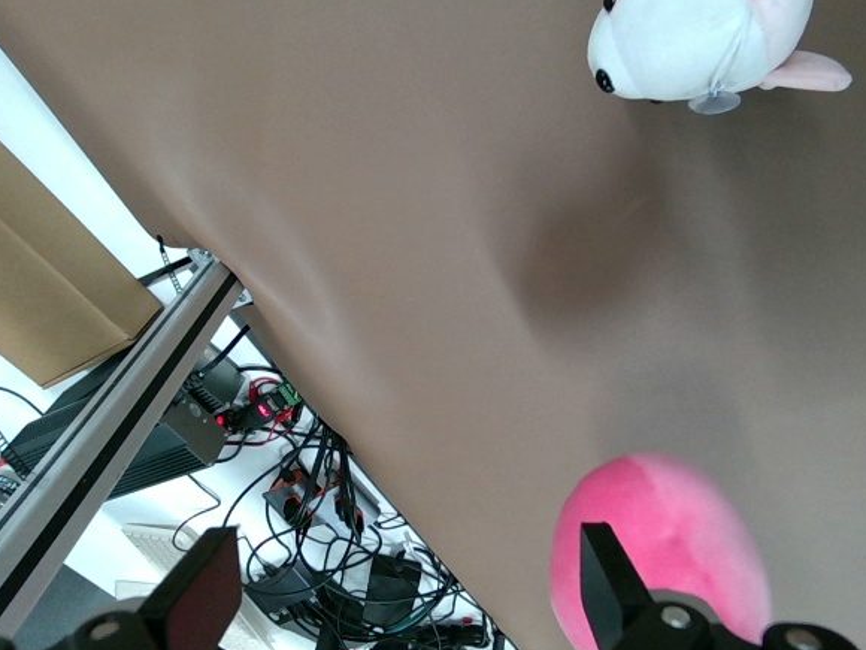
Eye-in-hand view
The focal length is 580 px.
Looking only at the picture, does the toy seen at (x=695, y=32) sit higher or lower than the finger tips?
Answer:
higher
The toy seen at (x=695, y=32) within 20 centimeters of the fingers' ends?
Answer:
no
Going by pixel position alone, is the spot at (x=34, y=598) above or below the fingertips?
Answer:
below
